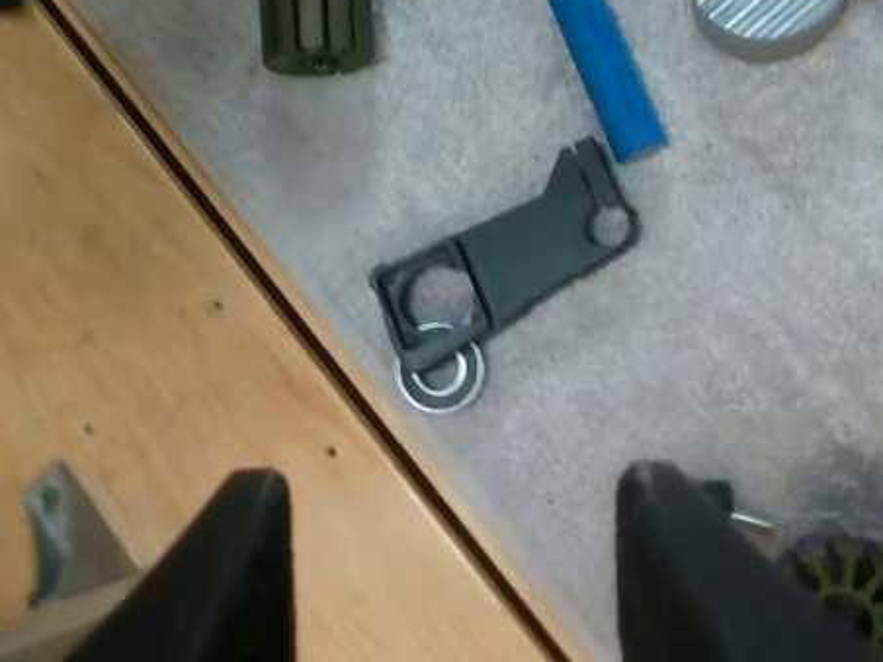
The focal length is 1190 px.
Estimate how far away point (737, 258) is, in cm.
39.3
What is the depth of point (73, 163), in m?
0.471
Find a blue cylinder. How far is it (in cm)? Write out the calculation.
Location: (598, 47)
Endpoints: (582, 78), (631, 57)
Apparent size = sqrt((631 - 582)**2 + (78 - 57)**2) = 53 px
Actual size ~ 1.7 cm
Distance = focal length * actual size / apparent size = 1190 * 1.7 / 53 = 38.2 cm
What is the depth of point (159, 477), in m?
0.442
